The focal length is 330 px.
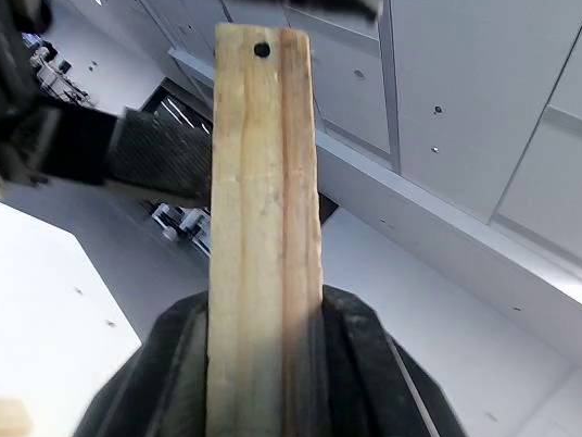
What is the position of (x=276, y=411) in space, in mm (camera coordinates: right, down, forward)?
(-3, 42, 68)

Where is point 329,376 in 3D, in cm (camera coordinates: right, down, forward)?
(0.9, 3.5, 7.0)

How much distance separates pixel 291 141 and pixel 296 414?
2.88 inches

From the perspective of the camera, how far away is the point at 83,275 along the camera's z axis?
1.950 feet

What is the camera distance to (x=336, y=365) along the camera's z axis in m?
0.067

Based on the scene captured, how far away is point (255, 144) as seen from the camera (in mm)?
99

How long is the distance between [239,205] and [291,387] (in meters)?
0.049

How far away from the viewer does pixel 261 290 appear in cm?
8.0

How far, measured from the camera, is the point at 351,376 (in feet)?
0.192

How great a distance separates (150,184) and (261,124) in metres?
0.046

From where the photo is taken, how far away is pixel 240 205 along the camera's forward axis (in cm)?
9.2

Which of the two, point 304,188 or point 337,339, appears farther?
point 304,188

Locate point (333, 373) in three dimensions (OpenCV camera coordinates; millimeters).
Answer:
(9, 33, 68)

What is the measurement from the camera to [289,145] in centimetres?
10.0

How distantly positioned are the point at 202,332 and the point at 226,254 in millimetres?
20

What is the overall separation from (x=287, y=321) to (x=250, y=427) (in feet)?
0.080

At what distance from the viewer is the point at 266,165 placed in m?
0.097

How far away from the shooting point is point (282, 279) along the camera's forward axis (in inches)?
3.24
